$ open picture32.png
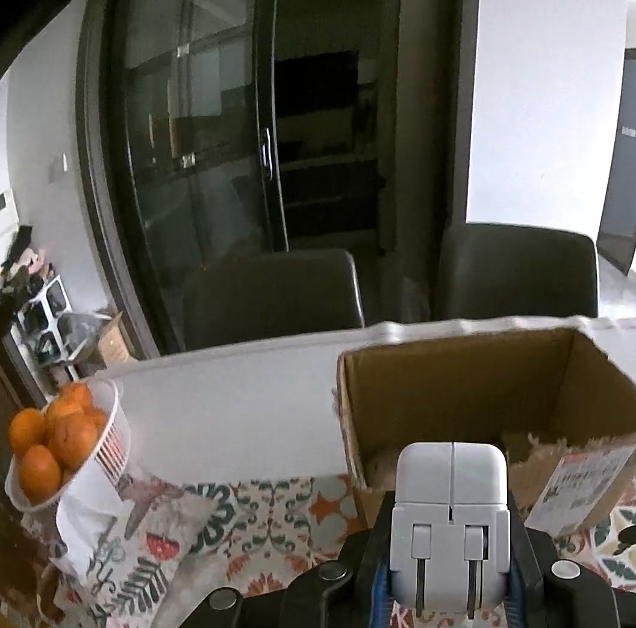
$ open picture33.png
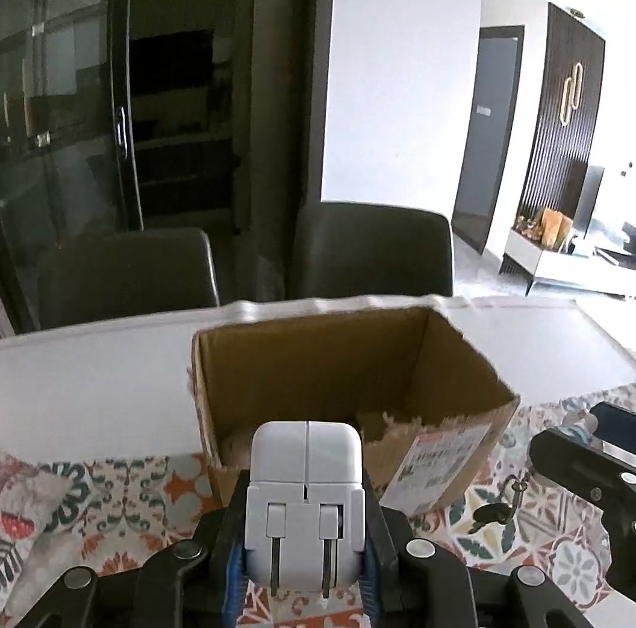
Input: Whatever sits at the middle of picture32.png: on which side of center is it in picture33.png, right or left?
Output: left
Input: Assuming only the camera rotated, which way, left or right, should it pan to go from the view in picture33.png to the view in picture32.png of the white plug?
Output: left
